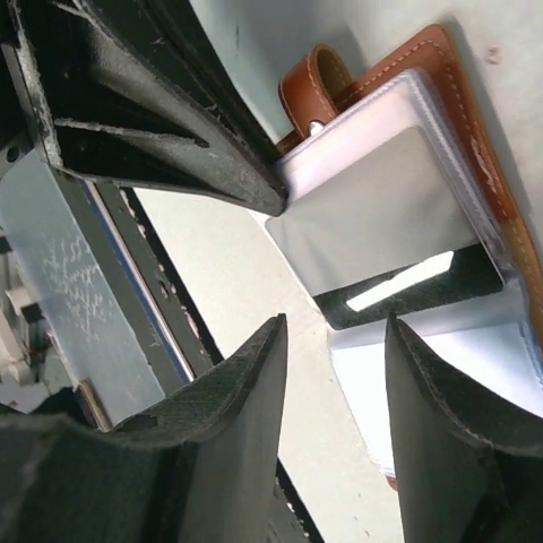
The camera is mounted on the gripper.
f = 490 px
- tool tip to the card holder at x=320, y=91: 7.5 cm.
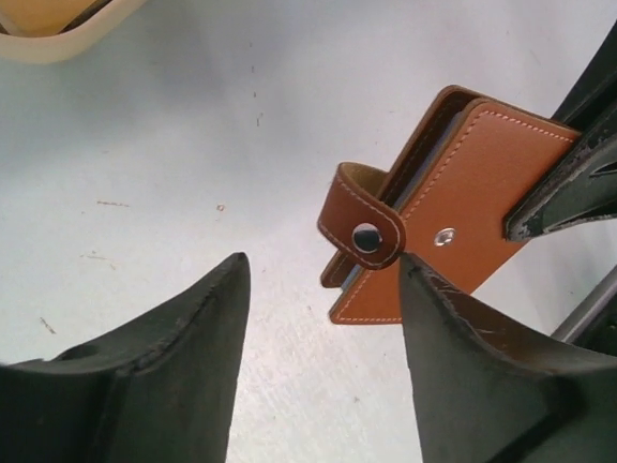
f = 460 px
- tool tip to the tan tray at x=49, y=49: 15.5 cm.
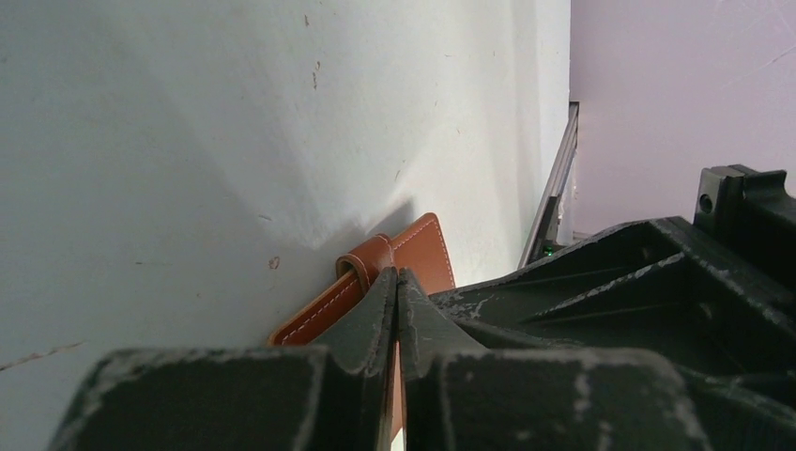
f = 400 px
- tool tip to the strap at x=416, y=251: 2.7 cm.
